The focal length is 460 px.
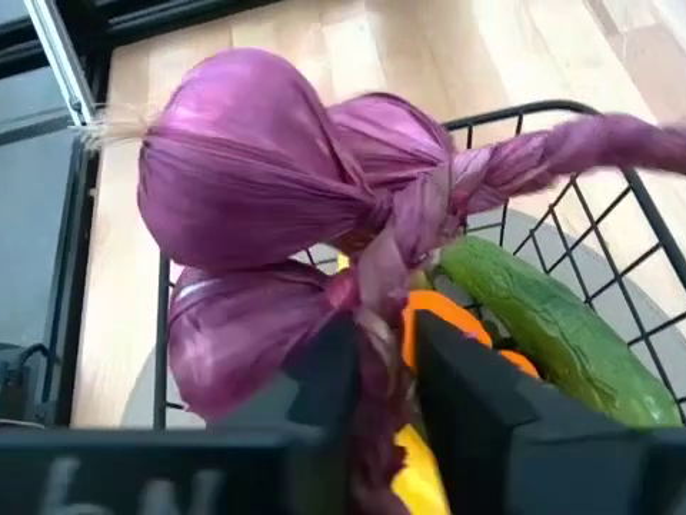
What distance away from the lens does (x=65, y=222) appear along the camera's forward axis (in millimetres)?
411

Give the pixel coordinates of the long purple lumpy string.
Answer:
(270, 200)

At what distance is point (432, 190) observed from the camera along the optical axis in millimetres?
111

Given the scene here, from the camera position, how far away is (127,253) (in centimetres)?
39.5

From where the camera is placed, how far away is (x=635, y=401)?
18.8 centimetres

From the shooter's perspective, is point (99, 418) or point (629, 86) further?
point (629, 86)

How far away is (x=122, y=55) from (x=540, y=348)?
0.550 m

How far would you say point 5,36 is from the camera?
0.586 meters

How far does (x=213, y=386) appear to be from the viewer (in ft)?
0.364

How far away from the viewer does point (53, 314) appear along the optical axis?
37.4cm

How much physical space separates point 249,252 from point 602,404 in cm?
16.7

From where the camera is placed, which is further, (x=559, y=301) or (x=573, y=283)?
(x=573, y=283)

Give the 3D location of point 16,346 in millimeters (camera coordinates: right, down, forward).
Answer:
(-269, 74, 373)

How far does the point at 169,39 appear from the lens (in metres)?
0.529

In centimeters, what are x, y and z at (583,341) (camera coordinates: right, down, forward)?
(11.0, 3.8, 20.9)

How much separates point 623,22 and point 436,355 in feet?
1.522

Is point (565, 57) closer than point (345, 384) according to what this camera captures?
No

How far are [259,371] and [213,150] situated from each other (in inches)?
2.07
